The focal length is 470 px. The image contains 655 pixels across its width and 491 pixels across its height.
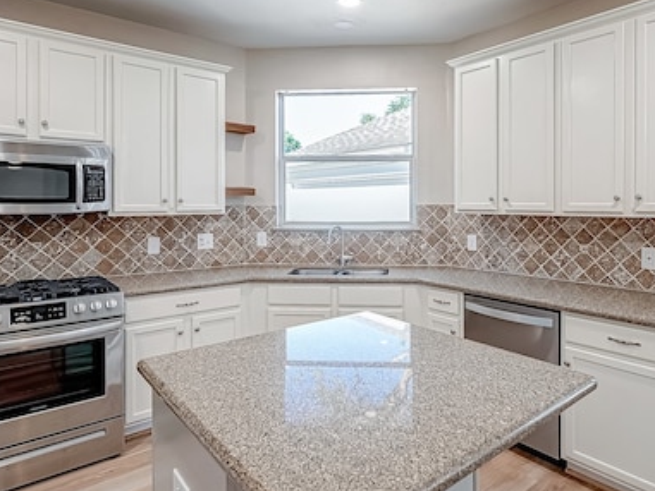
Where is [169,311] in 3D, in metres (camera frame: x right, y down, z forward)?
(-0.97, 0.40, 3.05)

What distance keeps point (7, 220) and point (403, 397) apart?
111 inches

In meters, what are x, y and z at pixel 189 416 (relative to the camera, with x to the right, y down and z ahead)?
(-0.32, 0.40, 1.17)

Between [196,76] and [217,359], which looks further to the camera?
[196,76]

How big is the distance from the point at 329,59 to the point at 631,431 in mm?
3200

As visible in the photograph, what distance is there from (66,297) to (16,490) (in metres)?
0.95

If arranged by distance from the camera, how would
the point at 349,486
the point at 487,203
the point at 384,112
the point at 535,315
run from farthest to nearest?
the point at 384,112
the point at 487,203
the point at 535,315
the point at 349,486

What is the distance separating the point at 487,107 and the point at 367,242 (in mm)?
1427

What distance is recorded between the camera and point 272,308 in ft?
11.1

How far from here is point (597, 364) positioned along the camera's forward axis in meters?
2.25

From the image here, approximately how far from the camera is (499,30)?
3206 mm

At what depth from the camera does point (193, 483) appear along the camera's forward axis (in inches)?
50.8

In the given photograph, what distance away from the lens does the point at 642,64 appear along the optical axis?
2.19 metres

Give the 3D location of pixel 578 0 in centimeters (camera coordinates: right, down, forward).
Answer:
(159, -155, 270)

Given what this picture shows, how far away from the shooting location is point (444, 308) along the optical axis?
9.91 feet

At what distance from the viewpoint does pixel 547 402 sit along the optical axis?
115 cm

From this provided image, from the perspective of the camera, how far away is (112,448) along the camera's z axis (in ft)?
9.24

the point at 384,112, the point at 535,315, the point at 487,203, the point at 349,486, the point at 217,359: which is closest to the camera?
the point at 349,486

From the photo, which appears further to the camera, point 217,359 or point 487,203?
point 487,203

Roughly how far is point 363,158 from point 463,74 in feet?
3.43

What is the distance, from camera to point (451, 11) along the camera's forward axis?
2.94m

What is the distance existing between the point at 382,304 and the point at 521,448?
3.93ft
